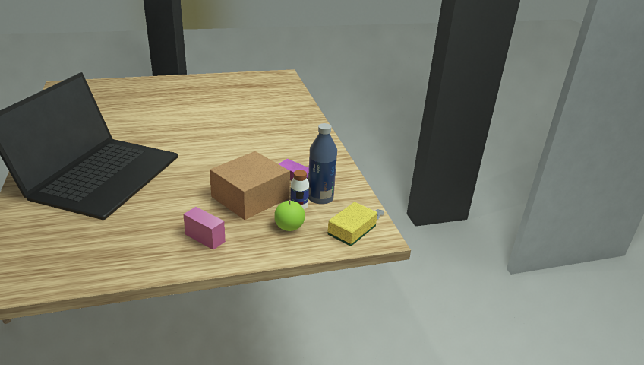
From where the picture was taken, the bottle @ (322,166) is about 1.24 meters away.
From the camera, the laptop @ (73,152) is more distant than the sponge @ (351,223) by 0.20 meters.
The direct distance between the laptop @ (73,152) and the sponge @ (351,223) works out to 0.75 meters.
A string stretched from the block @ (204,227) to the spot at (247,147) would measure 0.45 meters.
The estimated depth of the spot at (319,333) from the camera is 2.07 meters.
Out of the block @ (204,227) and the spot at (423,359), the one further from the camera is the spot at (423,359).
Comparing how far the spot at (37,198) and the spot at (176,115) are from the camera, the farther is the spot at (176,115).
